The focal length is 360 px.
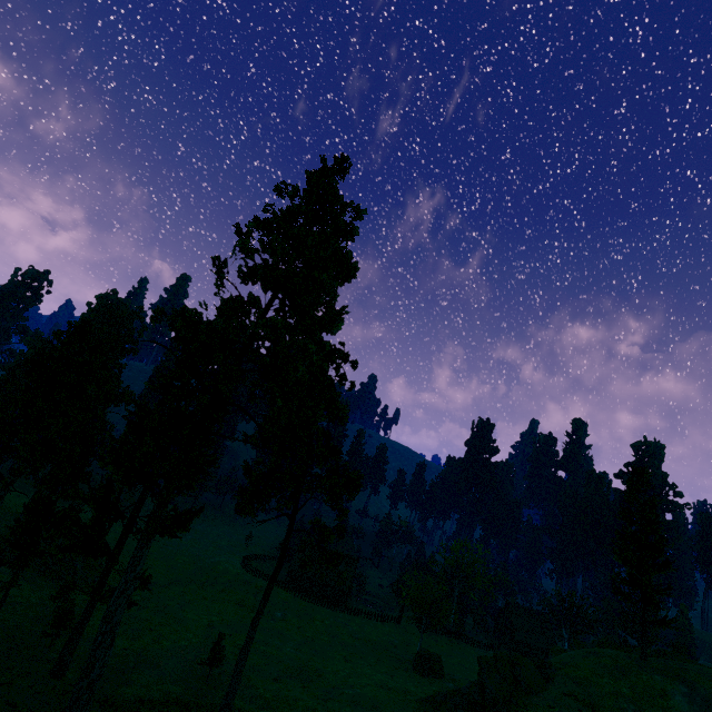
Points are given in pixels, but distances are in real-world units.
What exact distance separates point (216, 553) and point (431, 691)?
160 feet

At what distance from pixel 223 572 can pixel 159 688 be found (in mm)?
30958

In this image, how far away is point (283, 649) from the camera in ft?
137

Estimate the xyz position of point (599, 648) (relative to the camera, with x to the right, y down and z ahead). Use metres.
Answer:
(23.30, 27.99, 34.12)

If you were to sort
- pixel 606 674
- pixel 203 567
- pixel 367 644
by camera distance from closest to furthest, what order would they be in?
pixel 606 674 < pixel 367 644 < pixel 203 567

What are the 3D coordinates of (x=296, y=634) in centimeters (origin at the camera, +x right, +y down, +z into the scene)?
(-801, 3750, 4791)

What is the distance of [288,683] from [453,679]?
20907 mm

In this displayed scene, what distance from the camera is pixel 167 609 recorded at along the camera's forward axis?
4288 cm

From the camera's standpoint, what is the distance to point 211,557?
6612cm

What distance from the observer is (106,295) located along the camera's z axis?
262 feet

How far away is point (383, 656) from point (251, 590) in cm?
2140

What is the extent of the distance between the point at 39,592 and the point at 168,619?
14.0m

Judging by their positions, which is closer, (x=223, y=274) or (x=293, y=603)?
(x=223, y=274)

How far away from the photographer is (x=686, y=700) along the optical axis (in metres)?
26.8

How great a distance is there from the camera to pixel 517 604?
7169 centimetres

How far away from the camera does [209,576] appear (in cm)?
5538

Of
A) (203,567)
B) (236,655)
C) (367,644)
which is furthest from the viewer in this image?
(203,567)

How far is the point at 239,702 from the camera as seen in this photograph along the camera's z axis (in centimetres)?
2900

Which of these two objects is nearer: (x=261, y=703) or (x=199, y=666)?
(x=261, y=703)

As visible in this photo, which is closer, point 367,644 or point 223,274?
point 223,274

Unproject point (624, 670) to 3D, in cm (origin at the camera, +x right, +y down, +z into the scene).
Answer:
(2206, 2581, 2923)

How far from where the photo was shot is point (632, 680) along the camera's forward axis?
92.7 feet

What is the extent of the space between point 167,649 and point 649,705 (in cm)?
4122
